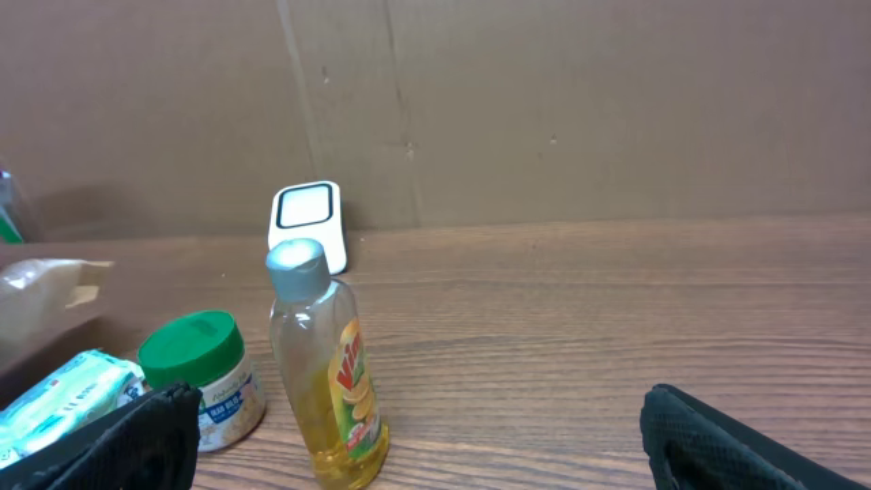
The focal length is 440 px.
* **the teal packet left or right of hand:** left
